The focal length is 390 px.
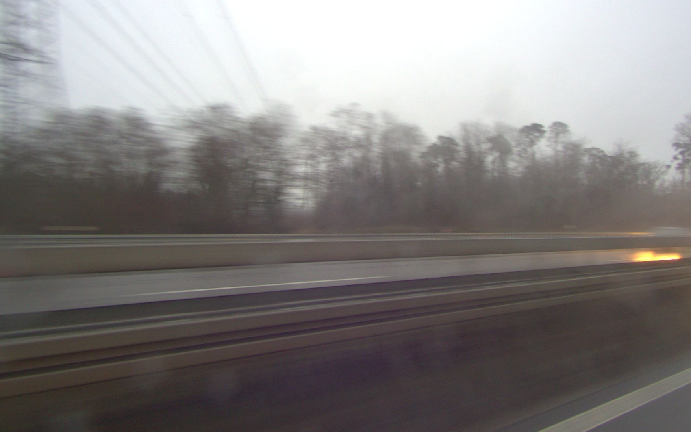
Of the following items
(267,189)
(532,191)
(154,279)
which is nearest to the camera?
(154,279)

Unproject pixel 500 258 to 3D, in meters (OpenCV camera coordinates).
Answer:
(2.01, 0.53, 5.01)

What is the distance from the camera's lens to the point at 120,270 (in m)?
2.66

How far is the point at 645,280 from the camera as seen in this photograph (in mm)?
5861

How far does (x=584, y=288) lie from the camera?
5.17m

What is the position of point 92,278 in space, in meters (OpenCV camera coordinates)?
(-1.64, 0.39, 2.52)

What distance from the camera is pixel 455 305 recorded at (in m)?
4.00

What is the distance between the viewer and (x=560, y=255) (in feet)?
18.4

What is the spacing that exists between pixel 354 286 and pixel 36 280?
2.78 m

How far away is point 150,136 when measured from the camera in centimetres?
3837

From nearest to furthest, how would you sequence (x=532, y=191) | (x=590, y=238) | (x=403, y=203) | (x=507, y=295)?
(x=507, y=295), (x=590, y=238), (x=403, y=203), (x=532, y=191)

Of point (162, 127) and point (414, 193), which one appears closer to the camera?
point (162, 127)

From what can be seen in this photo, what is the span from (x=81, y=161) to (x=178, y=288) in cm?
2507

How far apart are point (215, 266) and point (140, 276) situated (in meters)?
0.51

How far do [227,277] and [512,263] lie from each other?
366 centimetres

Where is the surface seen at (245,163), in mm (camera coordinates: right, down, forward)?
(-9077, -4558, 35296)

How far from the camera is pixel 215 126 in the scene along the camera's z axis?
28797 mm

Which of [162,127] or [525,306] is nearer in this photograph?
[525,306]

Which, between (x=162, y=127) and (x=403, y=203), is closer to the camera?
(x=162, y=127)

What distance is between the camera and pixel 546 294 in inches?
188

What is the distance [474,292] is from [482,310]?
0.20 meters

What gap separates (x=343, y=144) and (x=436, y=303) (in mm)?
65132

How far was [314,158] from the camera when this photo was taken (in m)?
35.5
